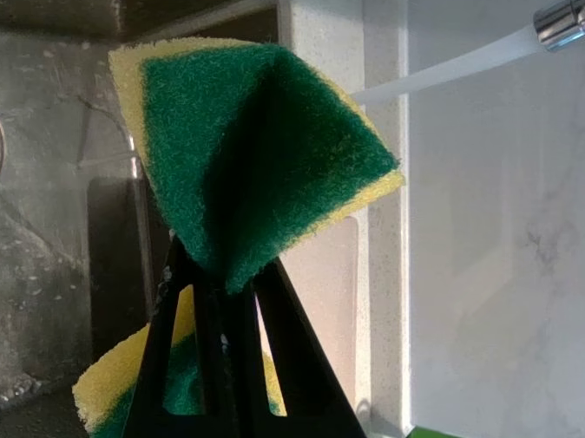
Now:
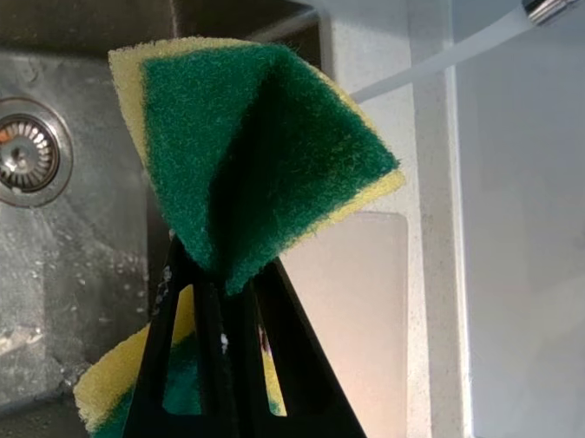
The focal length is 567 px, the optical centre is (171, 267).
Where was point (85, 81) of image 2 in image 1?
[16, 60]
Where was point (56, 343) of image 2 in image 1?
out of view
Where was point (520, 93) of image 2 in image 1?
[471, 90]
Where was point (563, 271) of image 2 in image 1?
[505, 270]
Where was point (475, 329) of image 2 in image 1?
[417, 323]
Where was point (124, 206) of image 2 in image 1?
[60, 200]
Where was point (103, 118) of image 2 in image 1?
[34, 101]
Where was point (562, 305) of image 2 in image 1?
[502, 303]
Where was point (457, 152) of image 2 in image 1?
[407, 147]
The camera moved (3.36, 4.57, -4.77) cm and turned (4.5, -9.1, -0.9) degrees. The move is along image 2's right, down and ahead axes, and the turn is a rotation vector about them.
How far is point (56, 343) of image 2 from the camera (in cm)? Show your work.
Match in image 1: out of view, so can't triangulate
Depth ≈ 59.9 cm
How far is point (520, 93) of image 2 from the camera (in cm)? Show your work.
Match in image 1: (471, 90)
Lens distortion: small
Corrected for the turn = (471, 90) rotated by (-4.5, 9.1, 0.9) degrees = (592, 128)
Parallax in x = 592 − 520 = 72 px
Pixels from centre = 592 − 171 = 421 px
Depth = (focal length × move right − pixels from centre × move ahead) ÷ parallax = (567 × 3.36 − 421 × (-4.77)) ÷ 72 = (1905.12 − (-2008.17)) ÷ 72 = 3913.29 ÷ 72 = 54.4 cm
